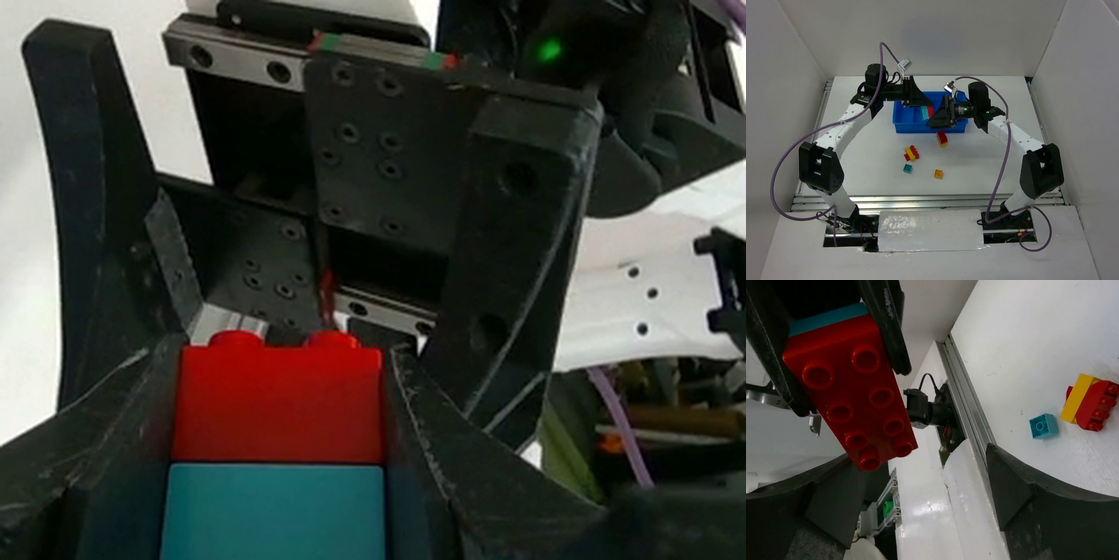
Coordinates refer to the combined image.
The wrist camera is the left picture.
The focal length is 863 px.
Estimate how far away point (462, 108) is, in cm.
17.2
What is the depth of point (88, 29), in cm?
19.0
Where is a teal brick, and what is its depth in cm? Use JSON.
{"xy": [274, 537], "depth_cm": 12.1}
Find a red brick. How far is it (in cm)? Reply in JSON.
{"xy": [283, 399], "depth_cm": 13.2}
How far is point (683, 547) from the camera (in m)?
0.036
